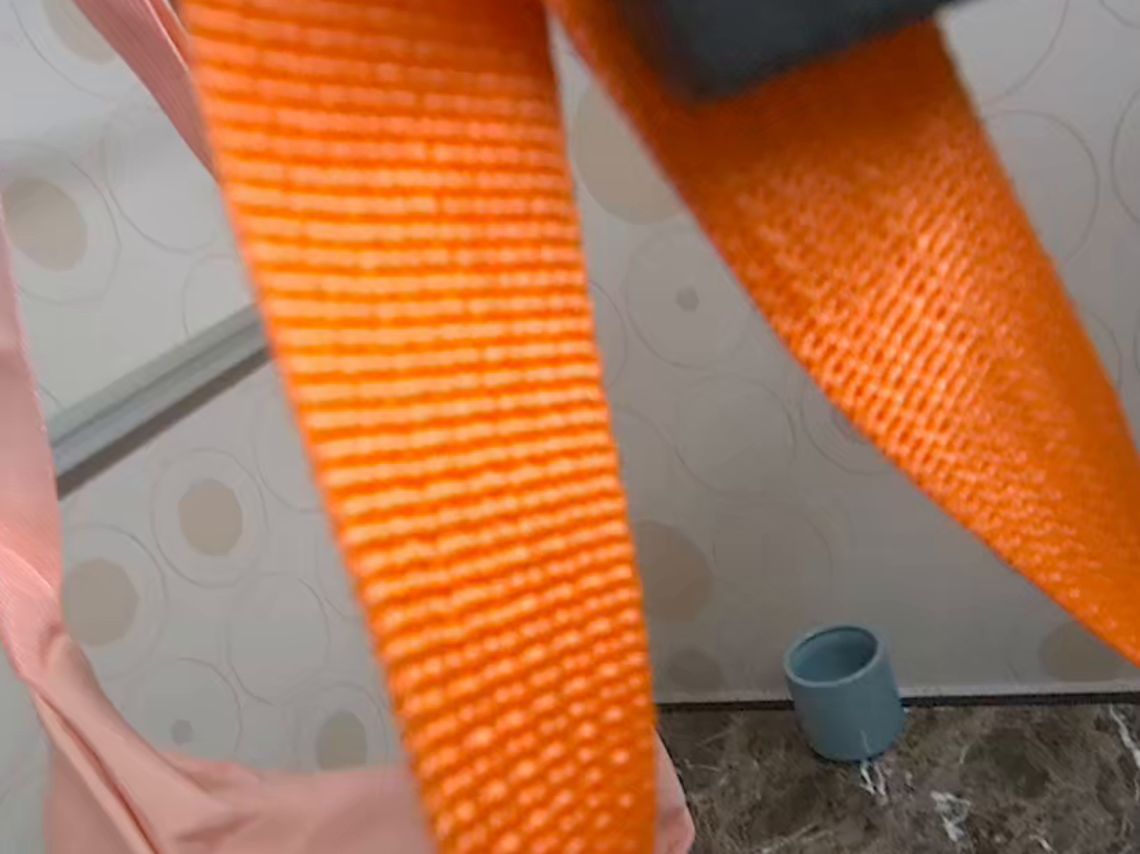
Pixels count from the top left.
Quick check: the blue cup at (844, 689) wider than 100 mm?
No
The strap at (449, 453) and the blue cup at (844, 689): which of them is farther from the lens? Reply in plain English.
Comparing the blue cup at (844, 689) and the strap at (449, 453), the more distant object is the blue cup.
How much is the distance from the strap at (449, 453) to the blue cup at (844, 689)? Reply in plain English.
Taking depth into account, the strap at (449, 453) and the blue cup at (844, 689) are 635 mm apart.
